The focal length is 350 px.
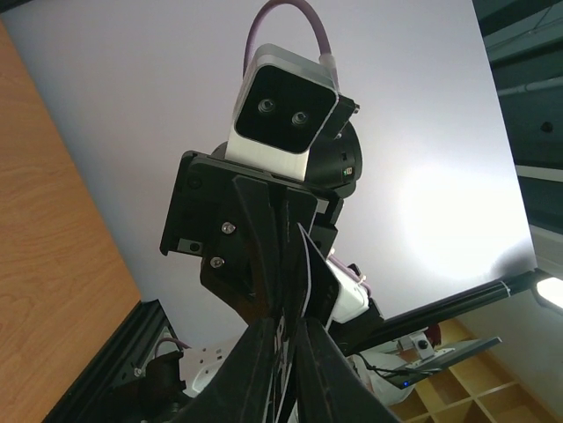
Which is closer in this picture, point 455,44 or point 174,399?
point 174,399

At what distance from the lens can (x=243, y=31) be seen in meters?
0.760

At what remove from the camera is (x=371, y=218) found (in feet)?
2.746

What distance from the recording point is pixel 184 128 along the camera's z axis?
790 millimetres

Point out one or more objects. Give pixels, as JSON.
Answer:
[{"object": "cards", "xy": [305, 276]}]

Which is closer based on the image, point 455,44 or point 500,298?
point 455,44

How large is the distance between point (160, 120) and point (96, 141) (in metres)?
0.155

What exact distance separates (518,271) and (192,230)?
3.130 feet

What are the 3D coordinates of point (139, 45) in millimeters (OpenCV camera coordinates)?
(-309, -370, 756)

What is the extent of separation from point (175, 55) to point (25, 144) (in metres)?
0.353

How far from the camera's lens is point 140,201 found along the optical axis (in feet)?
2.660

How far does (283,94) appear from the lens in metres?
0.164

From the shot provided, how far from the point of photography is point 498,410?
11.046ft

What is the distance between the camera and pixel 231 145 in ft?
0.660

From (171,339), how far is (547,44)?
2839 mm

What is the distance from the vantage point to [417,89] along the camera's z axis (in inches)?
30.94

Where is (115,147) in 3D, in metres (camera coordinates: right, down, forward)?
(-0.375, -0.149, 0.788)

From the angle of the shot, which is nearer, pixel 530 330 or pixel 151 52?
pixel 151 52
